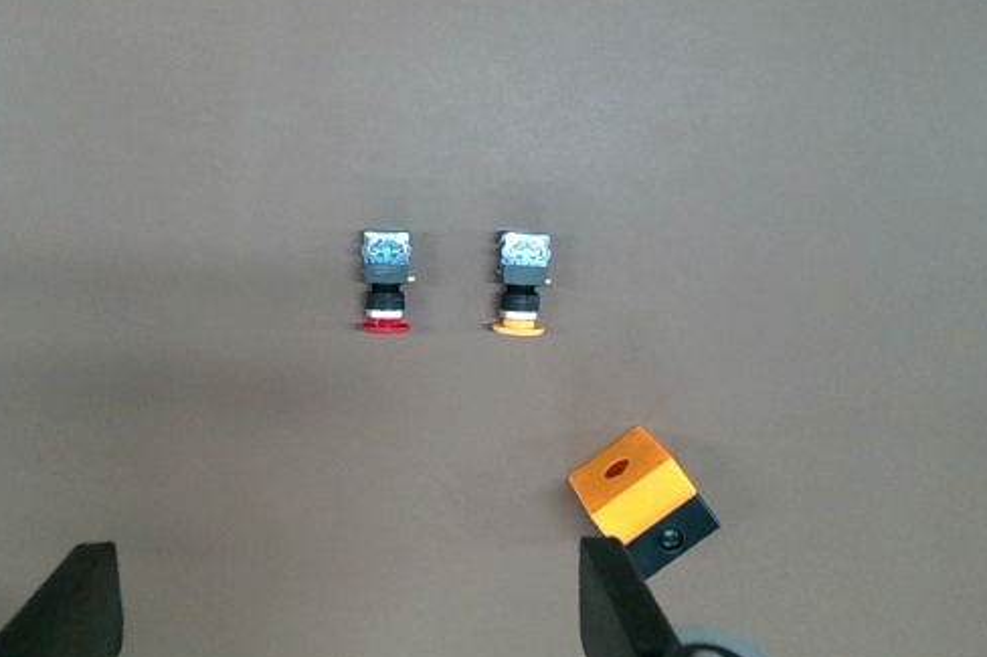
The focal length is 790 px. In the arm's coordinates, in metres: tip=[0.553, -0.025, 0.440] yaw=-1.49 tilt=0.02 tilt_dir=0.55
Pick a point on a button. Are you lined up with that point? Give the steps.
Button: pixel (389, 286)
Going straight down, the gripper lands at: (386, 292)
Offset right in the image ≈ 0.002 m
Offset up in the image ≈ 0.005 m
Image right, in the arm's axes = (cos(yaw), sin(yaw)) = (cos(-1.49), sin(-1.49)) = (0.081, -0.997)
Image up, in the arm's axes = (-sin(yaw), cos(yaw)) = (0.997, 0.081)
Move = offset right × image right + offset up × image up = 0.002 × (0.081, -0.997) + 0.005 × (0.997, 0.081) = (0.005, -0.002) m
New position = tip + move = (0.553, -0.025) + (0.005, -0.002) = (0.558, -0.027) m
Distance to move = √(0.005² + (-0.002)²) = 0.005 m
Lined up (within 0.02 m)? 0.005 < 0.02, so yes
